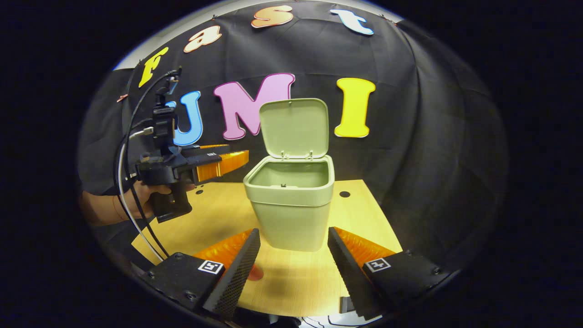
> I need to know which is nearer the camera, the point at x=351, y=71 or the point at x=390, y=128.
The point at x=351, y=71
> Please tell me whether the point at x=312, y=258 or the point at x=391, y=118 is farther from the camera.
The point at x=391, y=118
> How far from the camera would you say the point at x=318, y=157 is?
431 millimeters
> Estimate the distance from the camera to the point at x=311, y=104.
345 millimeters
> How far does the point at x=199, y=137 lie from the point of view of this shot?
634 millimeters
